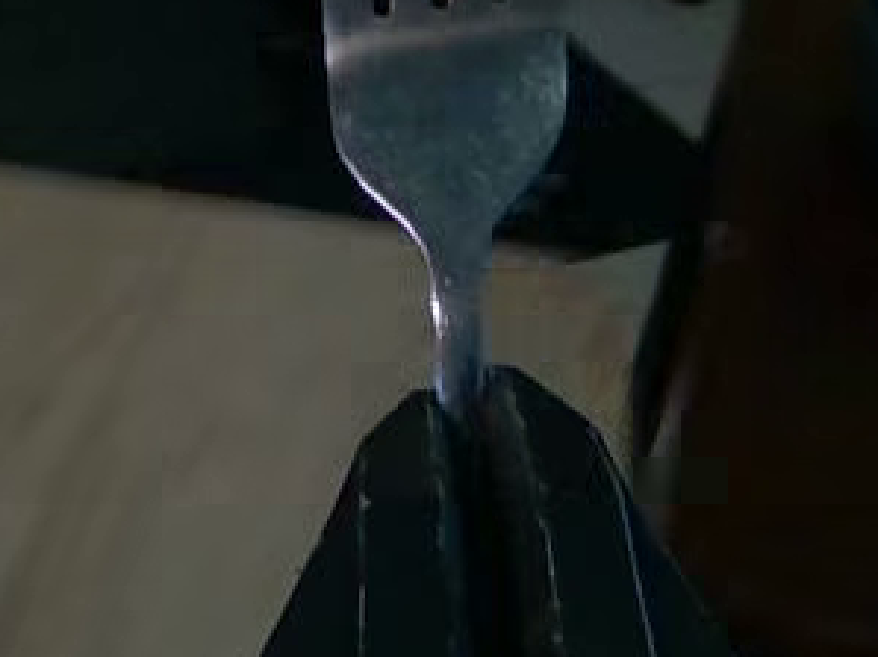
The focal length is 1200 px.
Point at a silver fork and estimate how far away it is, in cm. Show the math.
Location: (446, 92)
Opposite edges: (326, 19), (558, 6)
Apparent size = √((558 - 326)² + (19 - 6)²) = 232 px
Real size ≈ 2.3 cm
Depth = focal length · real size / apparent size = 1200 · 2.3 / 232 = 11.9 cm
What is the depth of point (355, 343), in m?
0.328
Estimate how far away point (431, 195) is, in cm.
11.4
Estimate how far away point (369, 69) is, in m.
0.119
